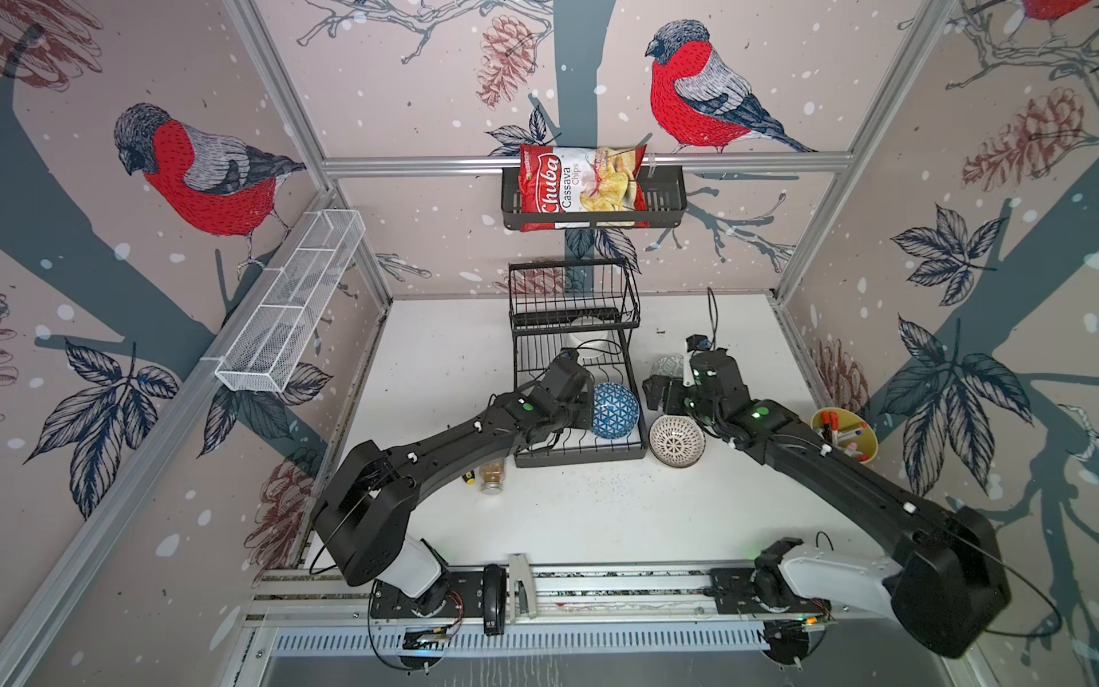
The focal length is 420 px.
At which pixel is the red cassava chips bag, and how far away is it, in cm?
(552, 179), 88.8 cm
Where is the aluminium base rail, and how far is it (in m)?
(512, 612), 0.707 m
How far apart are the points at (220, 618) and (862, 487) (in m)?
0.974
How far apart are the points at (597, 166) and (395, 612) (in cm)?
92.5
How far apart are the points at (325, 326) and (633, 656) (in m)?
0.939
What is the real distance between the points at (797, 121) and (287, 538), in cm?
138.0
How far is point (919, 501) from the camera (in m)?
0.446
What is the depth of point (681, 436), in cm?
90.8
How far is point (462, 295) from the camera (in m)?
1.255
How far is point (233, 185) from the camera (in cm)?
72.8
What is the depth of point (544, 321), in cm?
111.8
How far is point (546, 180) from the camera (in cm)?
88.8
